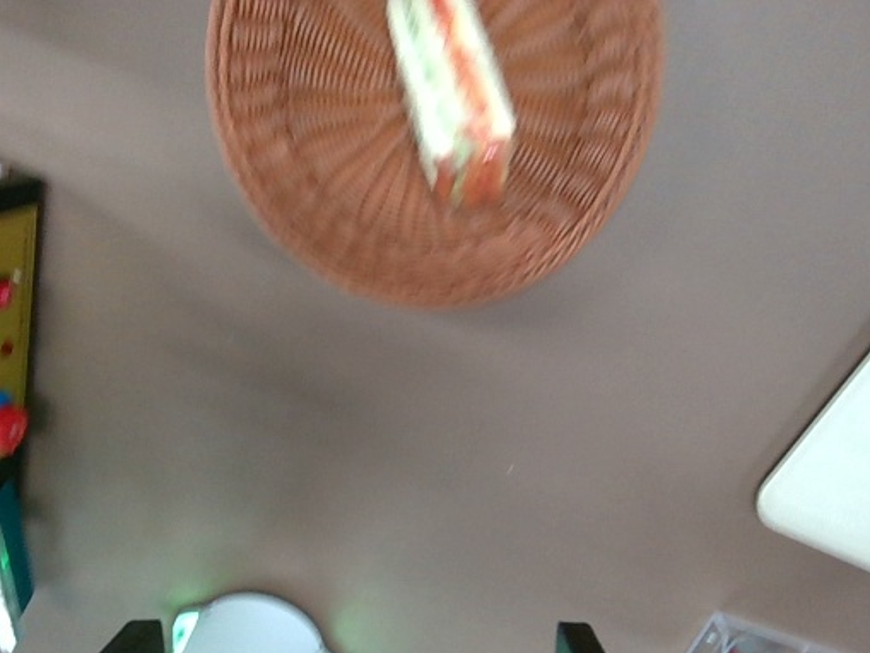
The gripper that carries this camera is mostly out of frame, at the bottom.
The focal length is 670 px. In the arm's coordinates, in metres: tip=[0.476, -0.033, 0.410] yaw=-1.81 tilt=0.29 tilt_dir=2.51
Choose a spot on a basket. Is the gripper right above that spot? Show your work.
Basket: pixel (308, 154)
Where the gripper would land: (448, 288)
Error right in the image ≈ -0.106 m
Error up in the image ≈ 0.090 m
Image right, in the arm's axes = (cos(yaw), sin(yaw)) = (cos(-1.81), sin(-1.81)) = (-0.237, -0.972)
Image up, in the arm's axes = (-sin(yaw), cos(yaw)) = (0.972, -0.237)
Move = error right × image right + error up × image up = -0.106 × (-0.237, -0.972) + 0.090 × (0.972, -0.237) = (0.113, 0.082) m
Target = tip + move = (0.476, -0.033) + (0.113, 0.082) = (0.589, 0.049) m
Distance to move = √(0.113² + 0.082²) = 0.140 m
Lined up (within 0.02 m)? 0.140 ≥ 0.02, so no
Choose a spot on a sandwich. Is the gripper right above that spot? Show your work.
Sandwich: pixel (450, 94)
Where the gripper would land: (448, 288)
Error right in the image ≈ 0.004 m
Error up in the image ≈ 0.127 m
Image right, in the arm's axes = (cos(yaw), sin(yaw)) = (cos(-1.81), sin(-1.81)) = (-0.237, -0.972)
Image up, in the arm's axes = (-sin(yaw), cos(yaw)) = (0.972, -0.237)
Move = error right × image right + error up × image up = 0.004 × (-0.237, -0.972) + 0.127 × (0.972, -0.237) = (0.122, -0.034) m
Target = tip + move = (0.476, -0.033) + (0.122, -0.034) = (0.598, -0.067) m
Distance to move = √(0.122² + (-0.034)²) = 0.127 m
Lined up (within 0.02 m)? 0.127 ≥ 0.02, so no
